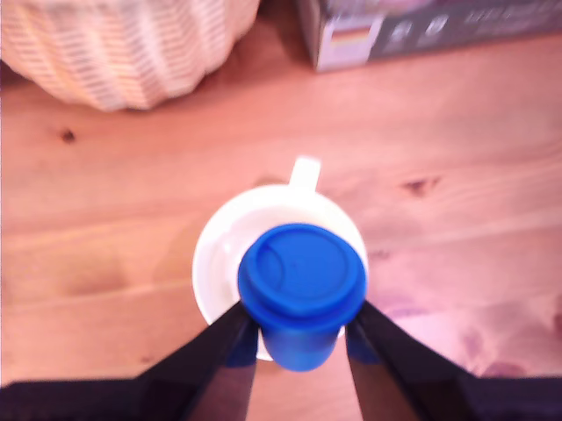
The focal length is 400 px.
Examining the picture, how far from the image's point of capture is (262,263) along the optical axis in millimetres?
99

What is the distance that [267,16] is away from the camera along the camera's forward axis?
1.050 feet

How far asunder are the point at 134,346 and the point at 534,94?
0.341 meters

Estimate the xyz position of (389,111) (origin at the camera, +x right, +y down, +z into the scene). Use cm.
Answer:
(8.2, -7.5, 30.1)

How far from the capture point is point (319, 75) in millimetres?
307

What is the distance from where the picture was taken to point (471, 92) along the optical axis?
308mm

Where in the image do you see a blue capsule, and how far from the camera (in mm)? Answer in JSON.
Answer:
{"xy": [301, 285], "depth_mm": 95}

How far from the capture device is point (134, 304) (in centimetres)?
25.7

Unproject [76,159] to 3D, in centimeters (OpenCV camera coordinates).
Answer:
(-14.3, -3.6, 28.2)

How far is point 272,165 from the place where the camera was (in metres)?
0.286

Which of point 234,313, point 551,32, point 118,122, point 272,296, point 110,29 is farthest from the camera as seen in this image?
point 551,32

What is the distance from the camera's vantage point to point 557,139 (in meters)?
0.299

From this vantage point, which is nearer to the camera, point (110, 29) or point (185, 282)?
point (110, 29)

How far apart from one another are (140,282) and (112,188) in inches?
2.74

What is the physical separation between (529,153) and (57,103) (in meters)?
0.347

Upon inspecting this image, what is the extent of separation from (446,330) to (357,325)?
183mm

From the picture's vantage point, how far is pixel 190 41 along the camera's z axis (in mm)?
233

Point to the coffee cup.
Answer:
[262, 229]
